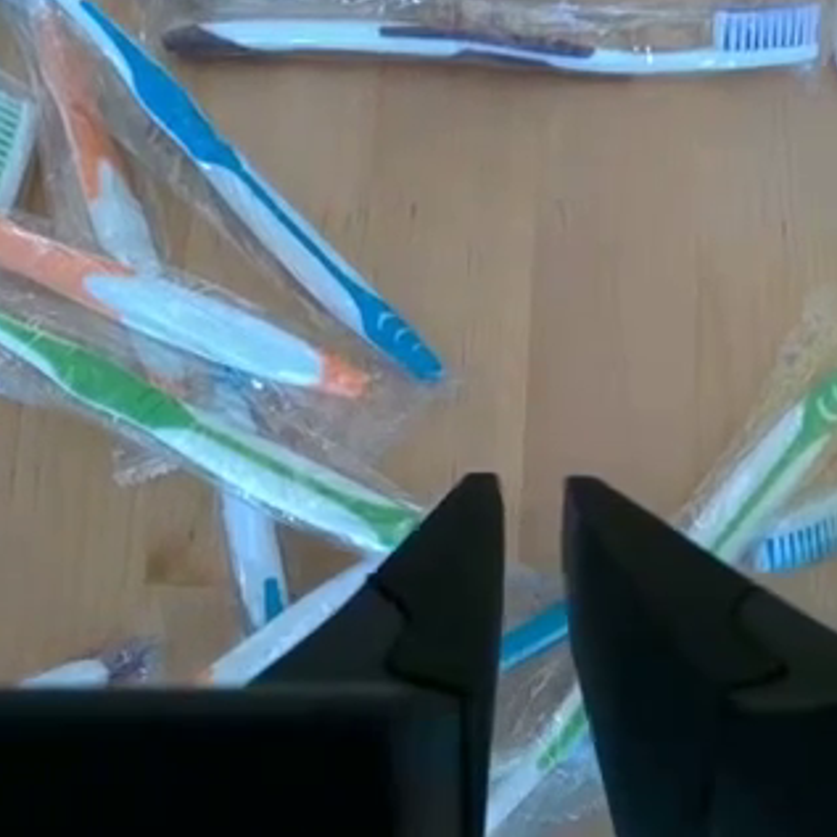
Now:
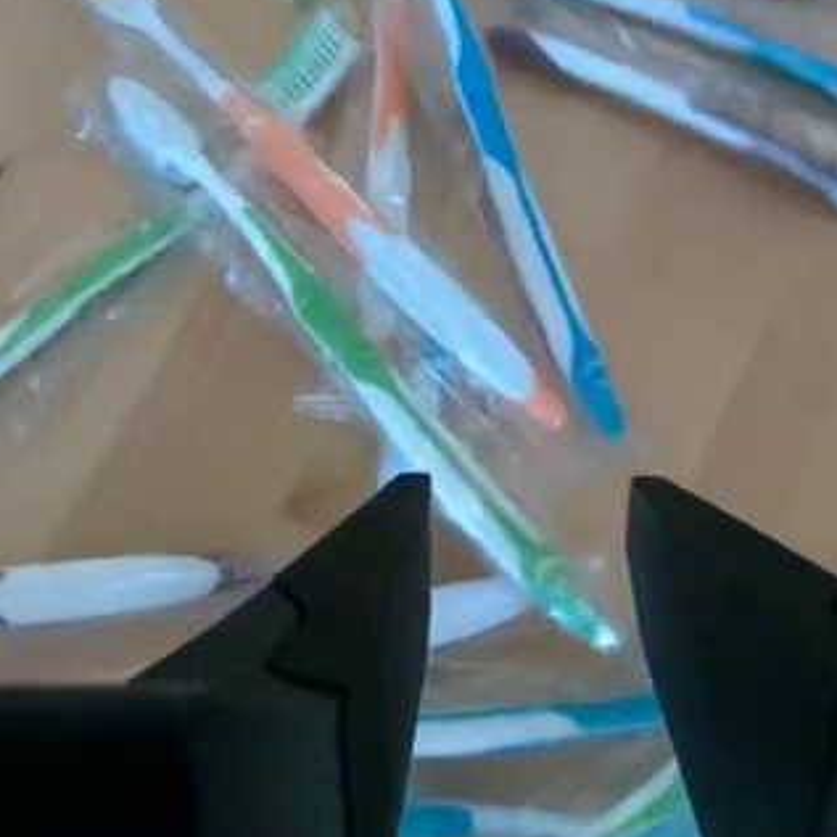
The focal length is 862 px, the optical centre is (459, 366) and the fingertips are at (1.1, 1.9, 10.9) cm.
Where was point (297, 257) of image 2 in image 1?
[49, 337]
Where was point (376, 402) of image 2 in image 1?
[181, 443]
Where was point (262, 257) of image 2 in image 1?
[14, 351]
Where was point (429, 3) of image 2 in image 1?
[86, 38]
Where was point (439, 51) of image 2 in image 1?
[114, 80]
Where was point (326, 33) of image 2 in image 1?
out of view
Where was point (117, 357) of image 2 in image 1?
out of view
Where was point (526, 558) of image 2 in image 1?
[378, 526]
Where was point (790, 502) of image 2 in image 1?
[623, 367]
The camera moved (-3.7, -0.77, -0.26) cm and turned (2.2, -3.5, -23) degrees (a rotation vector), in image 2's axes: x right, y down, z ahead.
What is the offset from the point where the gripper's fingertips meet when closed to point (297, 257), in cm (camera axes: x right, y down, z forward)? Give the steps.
In image 1: (49, 337)
Lens distortion: small
With the camera's turn undone = (49, 337) rotated by (-2.2, 3.5, 23) degrees = (148, 227)
Shift in x = 148 - 297 = -149 px
Pixels from centre = 148 - 459 = -311 px
Depth = (focal length * move right - pixels from centre * move ahead) / shift = (862 * (-3.7) - (-311) * (-0.26)) / (-149) = (-3189.4 - 80.86) / (-149) = -3270.26 / (-149) = 21.9 cm
Right of the camera = (x - centre x) * depth / focal length = (297 - 459) * 21.9 / 862 = -4.1 cm
Down from the camera = (y - centre y) * depth / focal length = (257 - 366) * 21.9 / 862 = -2.8 cm
Offset = (right, down, depth) - fingertips = (-4.1, -2.8, 21.9) - (1.1, 1.9, 10.9) = (-5.2, -4.7, 11.0) cm
Between the fingers? no
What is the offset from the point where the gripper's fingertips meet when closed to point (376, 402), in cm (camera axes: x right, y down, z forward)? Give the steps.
In image 1: (181, 443)
Lens distortion: small
With the camera's turn undone = (181, 443) rotated by (-2.2, 3.5, 23) degrees = (222, 371)
Shift in x = 222 - 376 = -154 px
Pixels from centre = 222 - 459 = -237 px
Depth = (focal length * move right - pixels from centre * move ahead) / shift = (862 * (-3.7) - (-237) * (-0.26)) / (-154) = (-3189.4 - 61.62) / (-154) = -3251.02 / (-154) = 21.1 cm
Right of the camera = (x - centre x) * depth / focal length = (376 - 459) * 21.1 / 862 = -2.0 cm
Down from the camera = (y - centre y) * depth / focal length = (402 - 366) * 21.1 / 862 = 0.9 cm
Offset = (right, down, depth) - fingertips = (-2.0, 0.9, 21.1) - (1.1, 1.9, 10.9) = (-3.1, -1.0, 10.2) cm
Between the fingers? no
